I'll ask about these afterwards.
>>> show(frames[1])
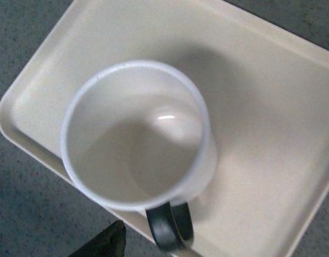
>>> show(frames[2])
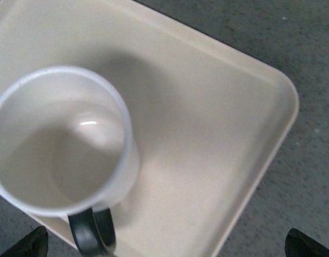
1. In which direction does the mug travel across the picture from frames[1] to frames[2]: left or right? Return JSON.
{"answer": "left"}
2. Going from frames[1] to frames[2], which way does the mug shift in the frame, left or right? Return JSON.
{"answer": "left"}
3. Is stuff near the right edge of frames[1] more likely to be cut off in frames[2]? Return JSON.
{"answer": "no"}
